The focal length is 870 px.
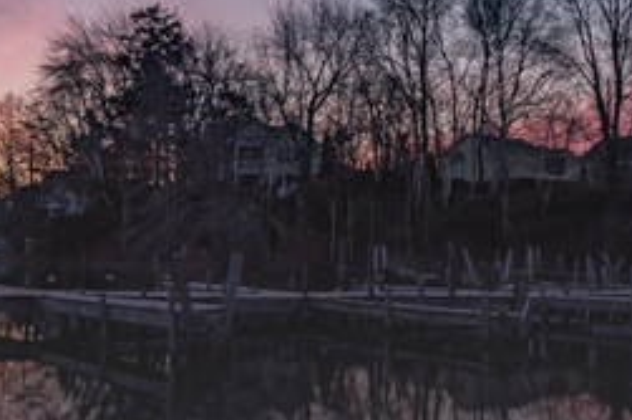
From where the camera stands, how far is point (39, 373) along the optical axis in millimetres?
22384

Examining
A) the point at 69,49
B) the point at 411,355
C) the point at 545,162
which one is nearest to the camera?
the point at 411,355

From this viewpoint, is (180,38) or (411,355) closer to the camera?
(411,355)

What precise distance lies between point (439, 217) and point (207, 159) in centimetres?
1672

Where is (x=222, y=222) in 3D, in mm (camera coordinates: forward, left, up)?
(48746, 5276, -698)

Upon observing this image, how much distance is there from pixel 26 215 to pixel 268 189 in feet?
64.6

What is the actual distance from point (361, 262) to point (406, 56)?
49.9 ft

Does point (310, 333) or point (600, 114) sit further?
point (600, 114)

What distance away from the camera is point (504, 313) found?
90.9ft

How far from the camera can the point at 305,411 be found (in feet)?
61.1

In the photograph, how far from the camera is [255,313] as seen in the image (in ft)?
109

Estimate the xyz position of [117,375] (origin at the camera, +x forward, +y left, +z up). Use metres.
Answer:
(21.20, 4.90, -4.09)

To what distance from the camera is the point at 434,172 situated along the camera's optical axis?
62.9 metres

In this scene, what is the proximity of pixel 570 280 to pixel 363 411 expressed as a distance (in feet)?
92.6

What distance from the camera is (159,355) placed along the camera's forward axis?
25.9 meters

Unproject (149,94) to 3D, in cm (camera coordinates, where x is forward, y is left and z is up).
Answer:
(5138, 1000, 697)

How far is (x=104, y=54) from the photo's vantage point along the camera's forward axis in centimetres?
5475

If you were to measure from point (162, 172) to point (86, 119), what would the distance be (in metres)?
7.67

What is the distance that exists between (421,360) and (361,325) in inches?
321

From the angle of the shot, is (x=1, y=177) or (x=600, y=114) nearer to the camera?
(x=600, y=114)

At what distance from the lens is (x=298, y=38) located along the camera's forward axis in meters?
59.2

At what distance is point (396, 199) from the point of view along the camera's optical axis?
2406 inches

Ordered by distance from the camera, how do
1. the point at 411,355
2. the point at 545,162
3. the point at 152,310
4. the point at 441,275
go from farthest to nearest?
1. the point at 545,162
2. the point at 441,275
3. the point at 411,355
4. the point at 152,310
